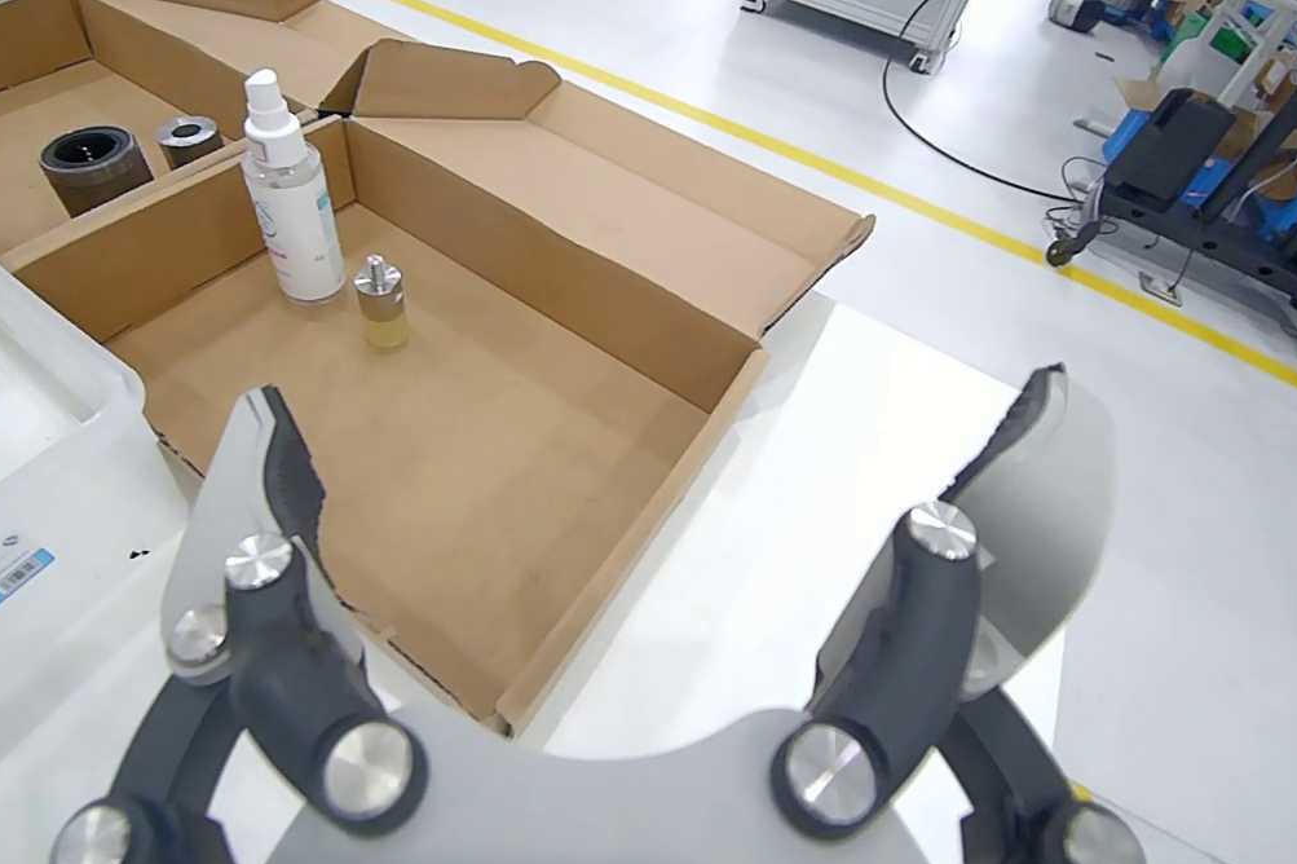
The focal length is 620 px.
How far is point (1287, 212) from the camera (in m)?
1.704
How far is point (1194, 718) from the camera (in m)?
0.877
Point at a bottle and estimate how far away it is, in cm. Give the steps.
Pixel: (290, 205)
Endpoints: (253, 72), (322, 302)
Apparent size = √((322 - 253)² + (302 - 72)²) = 240 px
Actual size ≈ 13.9 cm
Depth = focal length · actual size / apparent size = 620 · 13.9 / 240 = 35.9 cm
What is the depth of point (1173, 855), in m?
0.743
